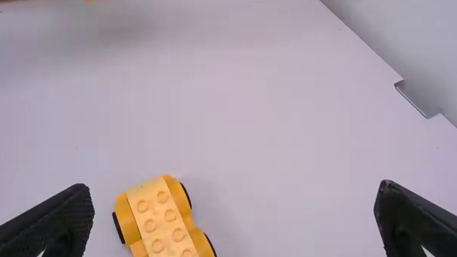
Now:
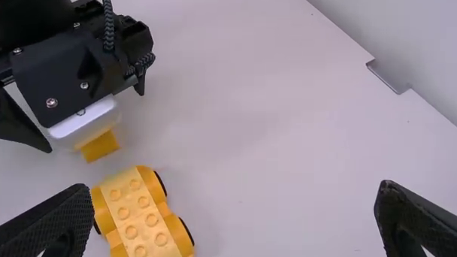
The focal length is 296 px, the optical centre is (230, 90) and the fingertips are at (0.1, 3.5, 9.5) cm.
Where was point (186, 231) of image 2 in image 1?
[210, 248]
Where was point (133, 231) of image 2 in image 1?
[160, 245]
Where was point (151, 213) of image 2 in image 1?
[178, 227]
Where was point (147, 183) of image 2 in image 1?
[174, 195]
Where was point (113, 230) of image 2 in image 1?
[138, 241]
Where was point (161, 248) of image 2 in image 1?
out of view
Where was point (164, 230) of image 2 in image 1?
[191, 246]
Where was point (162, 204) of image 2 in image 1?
[188, 217]
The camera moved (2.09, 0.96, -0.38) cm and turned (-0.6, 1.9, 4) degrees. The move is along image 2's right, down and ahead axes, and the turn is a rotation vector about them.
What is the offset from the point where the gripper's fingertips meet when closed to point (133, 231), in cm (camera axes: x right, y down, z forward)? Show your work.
Match in image 1: (160, 245)
Lens distortion: small
Without the rotation = (160, 245) rotated by (0.6, -1.9, -4) degrees = (161, 247)
Shift in x = 161 - 133 = 28 px
Pixels from centre = 161 - 230 = -69 px
Depth = (focal length * move right - pixels from centre * move ahead) / shift = (296 * 2.09 - (-69) * (-0.38)) / 28 = (618.64 - 26.22) / 28 = 592.42 / 28 = 21.2 cm
Right of the camera = (x - centre x) * depth / focal length = (133 - 230) * 21.2 / 296 = -6.9 cm
Down from the camera = (y - centre y) * depth / focal length = (231 - 90) * 21.2 / 296 = 10.1 cm
Offset = (right, down, depth) - fingertips = (-6.9, 10.1, 21.2) - (0.1, 3.5, 9.5) = (-7.0, 6.6, 11.7) cm
Between the fingers? no
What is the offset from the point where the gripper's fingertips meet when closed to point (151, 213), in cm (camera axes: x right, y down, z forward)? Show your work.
Match in image 1: (178, 227)
Lens distortion: small
Without the rotation = (178, 227) rotated by (0.6, -1.9, -4) degrees = (178, 228)
Shift in x = 178 - 151 = 27 px
Pixels from centre = 178 - 230 = -52 px
Depth = (focal length * move right - pixels from centre * move ahead) / shift = (296 * 2.09 - (-52) * (-0.38)) / 27 = (618.64 - 19.76) / 27 = 598.88 / 27 = 22.2 cm
Right of the camera = (x - centre x) * depth / focal length = (151 - 230) * 22.2 / 296 = -5.9 cm
Down from the camera = (y - centre y) * depth / focal length = (213 - 90) * 22.2 / 296 = 9.2 cm
Offset = (right, down, depth) - fingertips = (-5.9, 9.2, 22.2) - (0.1, 3.5, 9.5) = (-6.0, 5.7, 12.7) cm
Between the fingers? no
